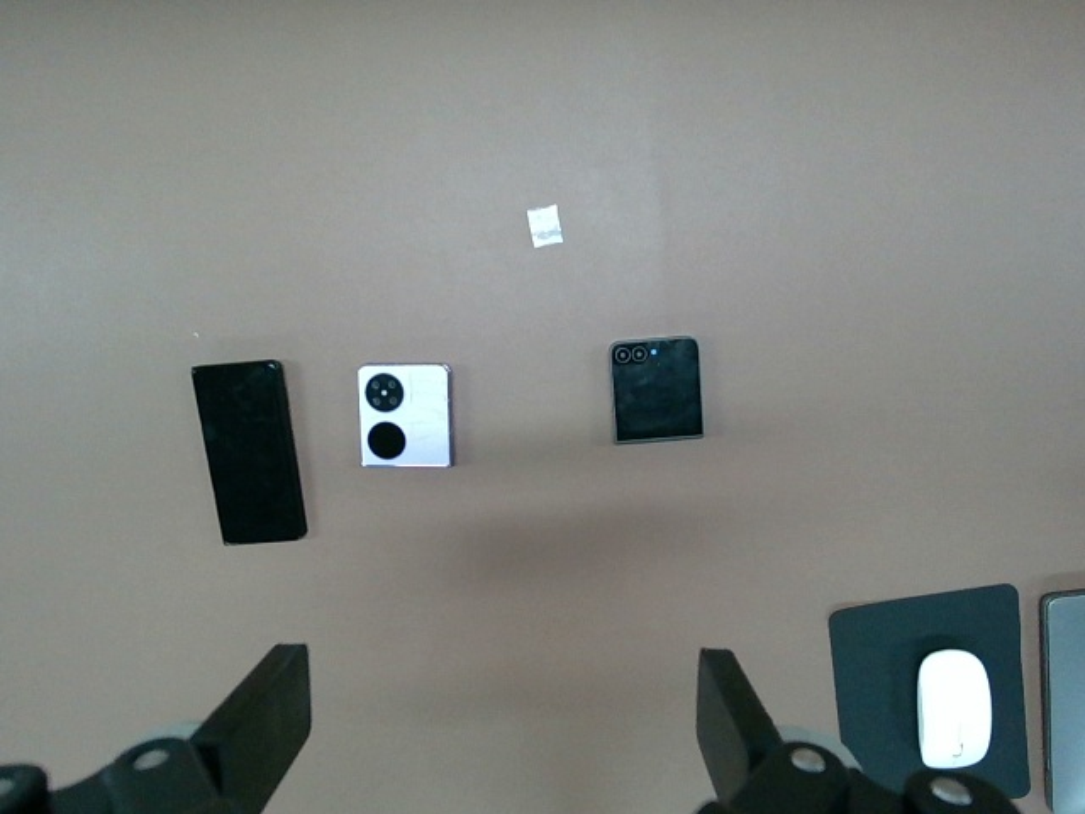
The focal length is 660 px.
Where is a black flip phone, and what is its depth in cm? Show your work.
Location: (243, 406)
Opposite edges: (236, 364), (263, 542)
Apparent span = sqrt((263 - 236)^2 + (542 - 364)^2) = 180 px
Physical span: about 15.5 cm
Depth = focal length * physical span / apparent span = 660 * 15.5 / 180 = 56.8 cm
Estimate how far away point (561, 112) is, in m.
0.509
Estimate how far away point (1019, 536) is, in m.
0.554
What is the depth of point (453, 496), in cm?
56.4
